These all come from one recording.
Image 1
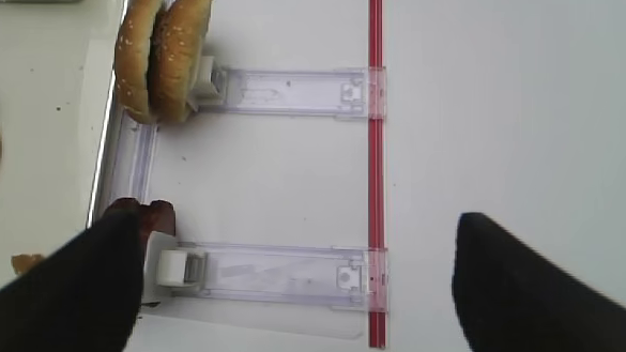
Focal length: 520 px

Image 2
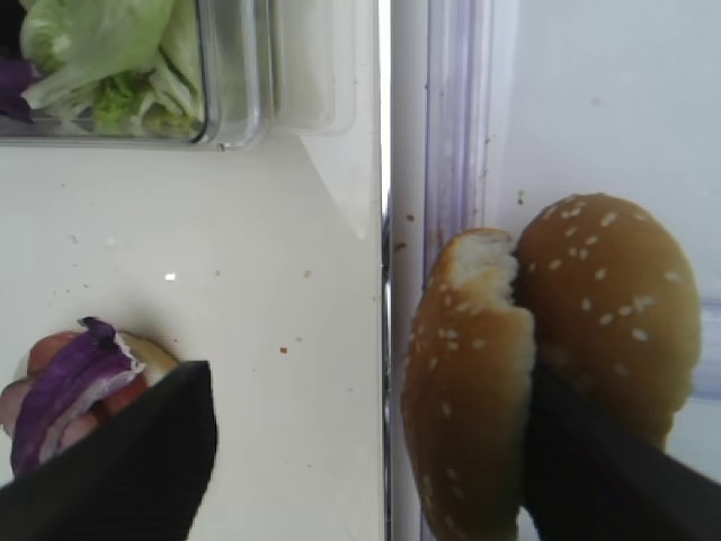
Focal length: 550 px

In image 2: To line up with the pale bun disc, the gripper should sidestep right.
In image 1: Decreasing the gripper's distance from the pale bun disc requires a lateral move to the left.
